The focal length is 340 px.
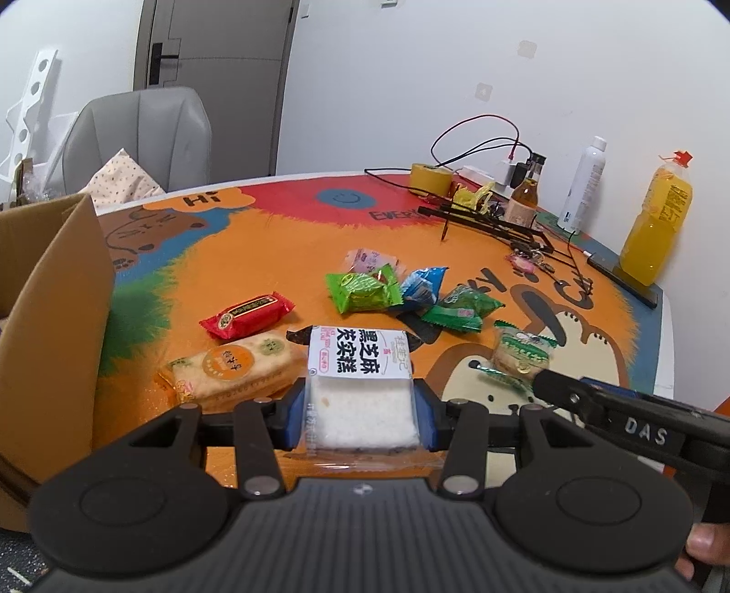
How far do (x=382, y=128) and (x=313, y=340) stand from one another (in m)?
1.24

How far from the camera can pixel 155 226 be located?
35.2cm

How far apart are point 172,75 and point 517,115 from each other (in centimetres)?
161.4

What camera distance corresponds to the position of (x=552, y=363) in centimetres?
27.6

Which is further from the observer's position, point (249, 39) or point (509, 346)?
point (249, 39)

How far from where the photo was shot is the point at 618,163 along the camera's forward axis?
1.921 feet

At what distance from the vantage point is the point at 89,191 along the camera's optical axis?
2.164 feet

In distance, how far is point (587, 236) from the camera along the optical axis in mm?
679

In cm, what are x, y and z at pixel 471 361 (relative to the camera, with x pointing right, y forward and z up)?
(8.8, 26.1, -4.5)

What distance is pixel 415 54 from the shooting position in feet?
3.09

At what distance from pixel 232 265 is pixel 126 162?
767 mm

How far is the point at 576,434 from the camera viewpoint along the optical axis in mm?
75

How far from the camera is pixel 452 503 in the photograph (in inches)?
2.14

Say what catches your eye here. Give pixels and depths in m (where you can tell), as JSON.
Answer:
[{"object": "cardboard box", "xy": [55, 292]}, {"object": "worktop", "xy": [273, 255], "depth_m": 0.340}, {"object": "white rice-cake packet", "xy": [363, 387], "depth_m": 0.136}]

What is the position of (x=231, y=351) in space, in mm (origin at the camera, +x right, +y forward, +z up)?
(-80, 196, -28)

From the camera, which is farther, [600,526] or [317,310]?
[317,310]

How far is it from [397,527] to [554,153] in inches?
36.72

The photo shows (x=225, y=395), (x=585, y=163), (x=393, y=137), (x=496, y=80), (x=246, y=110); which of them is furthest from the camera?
(x=246, y=110)
